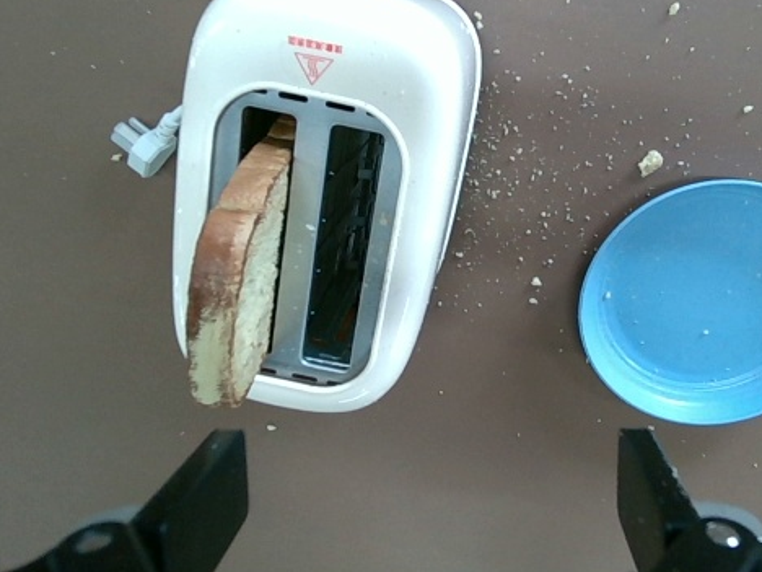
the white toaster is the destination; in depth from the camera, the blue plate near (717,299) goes closer
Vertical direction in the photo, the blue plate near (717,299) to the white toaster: up.
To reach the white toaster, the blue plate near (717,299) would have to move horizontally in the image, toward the left.
